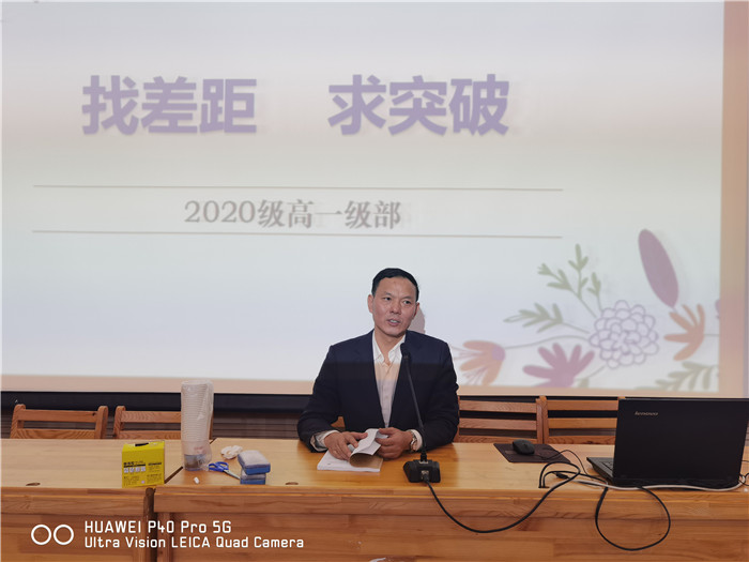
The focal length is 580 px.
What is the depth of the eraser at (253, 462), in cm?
165.9
